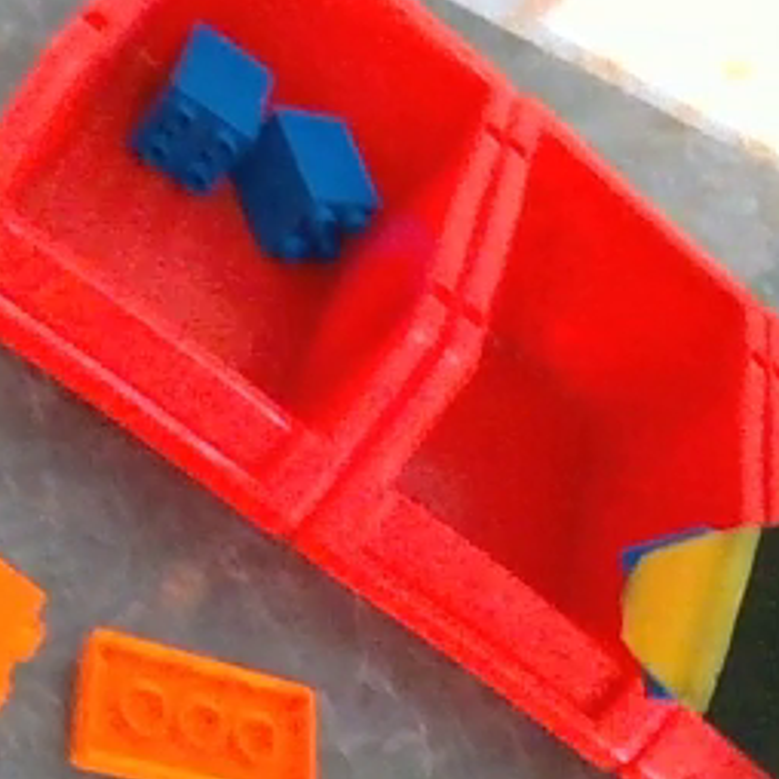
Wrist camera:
To place the small orange brick @ (170, 719) at the small blue brick @ (305, 188), which direction across the image would it travel, left or right?
right
which way should the blue block @ (210, 111) move sideways to be horizontally centered in the image? one word please.
right
Is the small blue brick @ (305, 188) under 7 cm wide?
yes
Fingers open to 4.5 cm. Is the blue block @ (210, 111) too wide for them?
no
